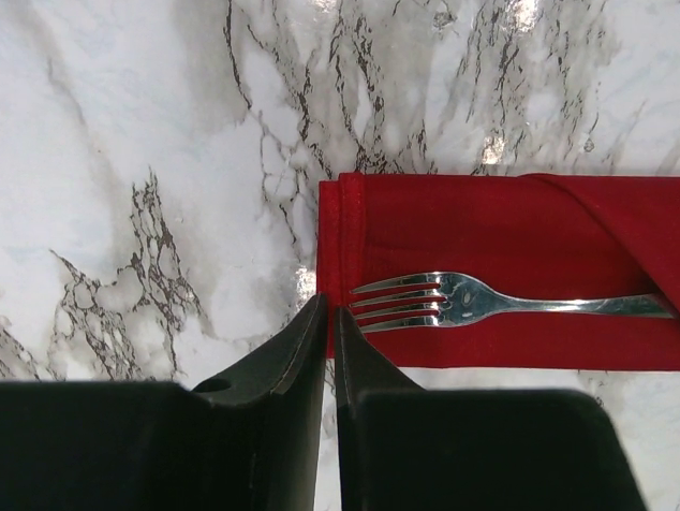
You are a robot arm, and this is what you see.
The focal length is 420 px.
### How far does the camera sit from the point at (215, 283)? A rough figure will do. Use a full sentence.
The point at (215, 283) appears at a camera distance of 18 cm.

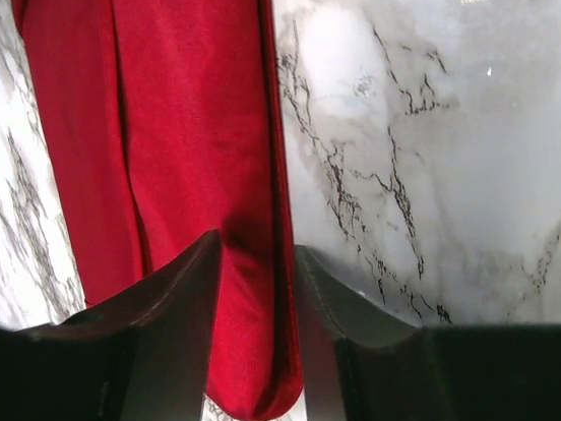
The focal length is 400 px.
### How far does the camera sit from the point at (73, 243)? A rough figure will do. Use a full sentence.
The point at (73, 243) appears at a camera distance of 26 cm.

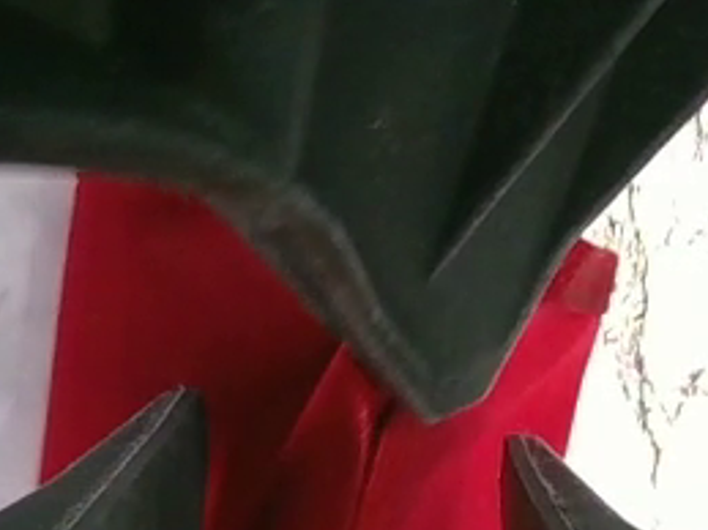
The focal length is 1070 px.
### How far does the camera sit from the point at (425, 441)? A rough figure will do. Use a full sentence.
The point at (425, 441) appears at a camera distance of 18 cm.

